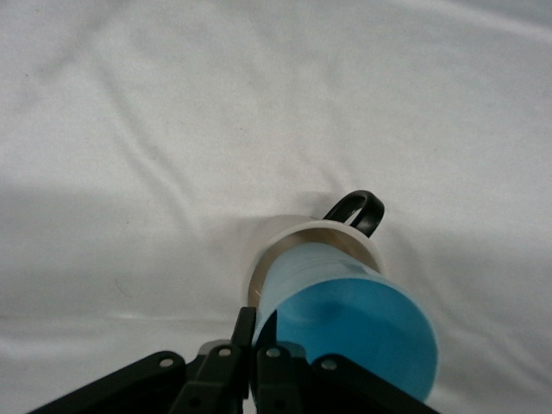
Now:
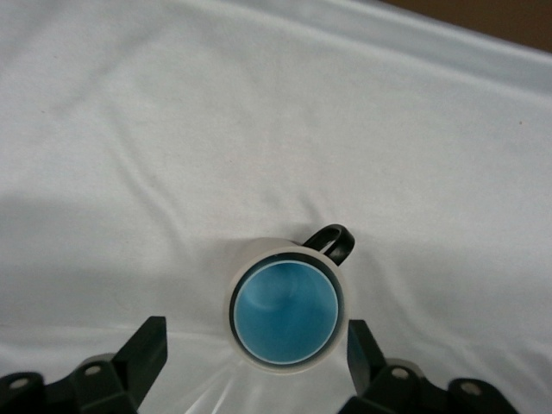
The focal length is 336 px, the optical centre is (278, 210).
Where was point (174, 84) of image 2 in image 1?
[175, 41]
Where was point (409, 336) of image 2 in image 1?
[444, 323]
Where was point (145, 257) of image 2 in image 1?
[148, 239]
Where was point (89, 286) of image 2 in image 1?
[87, 272]
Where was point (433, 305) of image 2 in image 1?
[471, 289]
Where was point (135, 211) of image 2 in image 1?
[136, 187]
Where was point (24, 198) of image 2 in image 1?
[11, 175]
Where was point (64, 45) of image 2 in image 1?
out of view
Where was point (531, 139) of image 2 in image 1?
out of view
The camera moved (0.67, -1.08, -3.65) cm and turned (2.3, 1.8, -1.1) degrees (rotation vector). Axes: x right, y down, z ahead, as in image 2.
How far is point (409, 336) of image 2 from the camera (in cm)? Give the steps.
Same point in image 1: (444, 323)
Lens distortion: small
Corrected for the turn = (444, 323) rotated by (-2.3, -1.8, 1.1) degrees = (431, 340)
Shift in x = 431 − 409 = 22 px
Pixels from centre = 431 − 278 = 153 px
Depth = (focal length × move right − pixels from centre × move ahead) / shift = (336 × 0.67 − 153 × (-3.65)) / 22 = (225.12 − (-558.45)) / 22 = 783.57 / 22 = 35.6 cm
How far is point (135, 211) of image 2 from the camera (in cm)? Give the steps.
Same point in image 1: (136, 187)
Lens distortion: small
Corrected for the turn = (136, 187) rotated by (-2.3, -1.8, 1.1) degrees = (124, 197)
Shift in y = 197 − 211 = -14 px
Pixels from centre = 197 − 210 = -13 px
Depth = (focal length × move down − pixels from centre × move ahead) / shift = (336 × (-1.08) − (-13) × (-3.65)) / (-14) = (-362.88 − 47.45) / (-14) = -410.33 / (-14) = 29.3 cm
